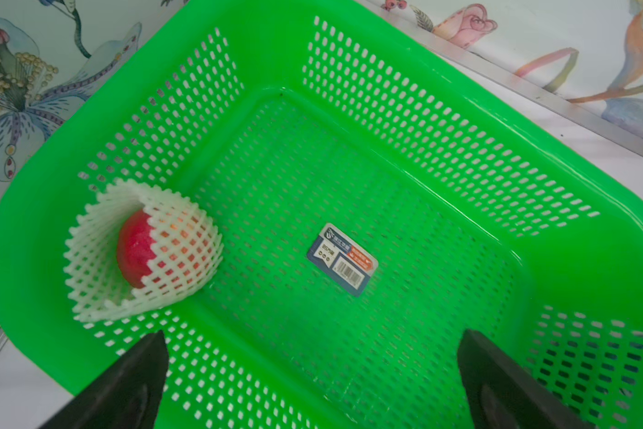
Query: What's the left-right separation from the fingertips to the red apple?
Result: 11.1 cm to the left
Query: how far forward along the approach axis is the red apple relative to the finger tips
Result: 8.9 cm
